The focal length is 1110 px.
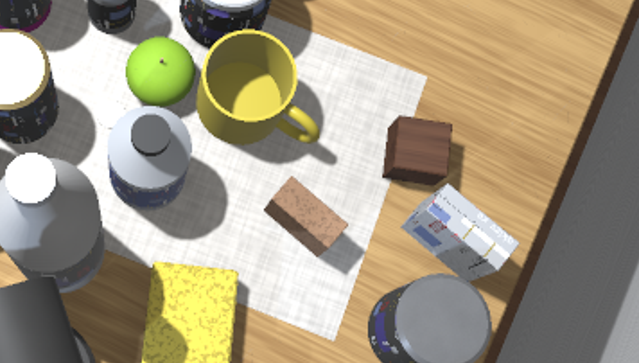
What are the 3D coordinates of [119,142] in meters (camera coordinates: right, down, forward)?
(-0.154, -0.029, 0.845)

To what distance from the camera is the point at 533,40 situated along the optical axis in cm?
104.5

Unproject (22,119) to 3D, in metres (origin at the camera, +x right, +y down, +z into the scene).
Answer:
(-0.237, -0.049, 0.867)

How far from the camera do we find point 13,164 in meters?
0.644

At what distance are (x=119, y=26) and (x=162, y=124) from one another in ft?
0.587

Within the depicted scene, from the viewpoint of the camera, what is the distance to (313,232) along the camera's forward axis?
0.916 meters

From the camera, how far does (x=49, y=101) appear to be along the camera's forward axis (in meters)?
0.883

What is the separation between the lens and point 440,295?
0.869 m

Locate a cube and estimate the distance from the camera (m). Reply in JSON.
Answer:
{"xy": [417, 150], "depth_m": 0.956}

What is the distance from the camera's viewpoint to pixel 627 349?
131.5 cm

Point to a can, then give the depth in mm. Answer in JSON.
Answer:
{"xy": [429, 326], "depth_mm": 863}

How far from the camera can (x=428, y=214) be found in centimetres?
91.1

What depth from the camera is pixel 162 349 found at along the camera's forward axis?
2.947 ft
